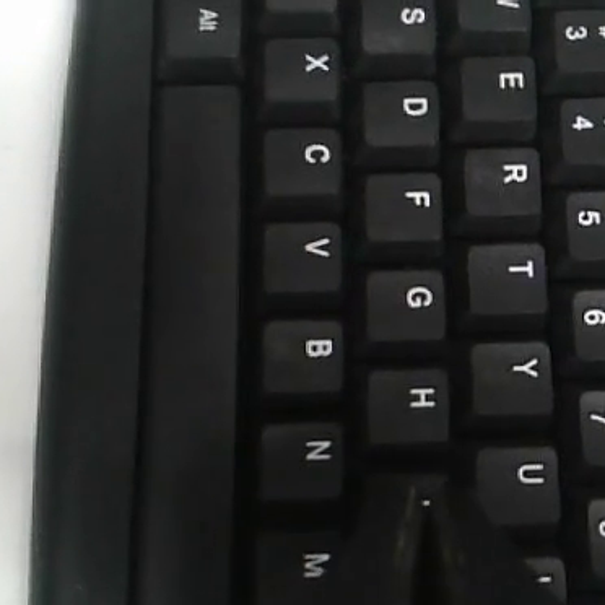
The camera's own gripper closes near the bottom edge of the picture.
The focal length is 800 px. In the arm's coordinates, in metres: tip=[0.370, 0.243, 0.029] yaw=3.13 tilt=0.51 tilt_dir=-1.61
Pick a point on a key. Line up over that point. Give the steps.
Key: pixel (303, 454)
Spot straight below the gripper: (419, 568)
Error right in the picture ≈ -0.021 m
Error up in the picture ≈ 0.019 m
Picture right, in the arm's axes = (cos(yaw), sin(yaw)) = (cos(3.13), sin(3.13)) = (-1.000, 0.012)
Picture up, in the arm's axes = (-sin(yaw), cos(yaw)) = (-0.012, -1.000)
Move = error right * picture right + error up * picture up = -0.021 * (-1.000, 0.012) + 0.019 * (-0.012, -1.000) = (0.021, -0.019) m
New position = tip + move = (0.370, 0.243) + (0.021, -0.019) = (0.391, 0.224) m
Length of the move = sqrt(0.021^2 + (-0.019)^2) = 0.028 m
Already lined up (within 0.02 m)? 0.028 >= 0.02, so no
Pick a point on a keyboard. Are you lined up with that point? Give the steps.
Keyboard: pixel (469, 243)
Spot straight below the gripper: (419, 568)
Error right in the picture ≈ 0.008 m
Error up in the picture ≈ 0.060 m
Picture right, in the arm's axes = (cos(yaw), sin(yaw)) = (cos(3.13), sin(3.13)) = (-1.000, 0.012)
Picture up, in the arm's axes = (-sin(yaw), cos(yaw)) = (-0.012, -1.000)
Move = error right * picture right + error up * picture up = 0.008 * (-1.000, 0.012) + 0.060 * (-0.012, -1.000) = (-0.009, -0.060) m
New position = tip + move = (0.370, 0.243) + (-0.009, -0.060) = (0.361, 0.183) m
Length of the move = sqrt((-0.009)^2 + (-0.060)^2) = 0.061 m
Lined up (within 0.02 m)? 0.061 >= 0.02, so no
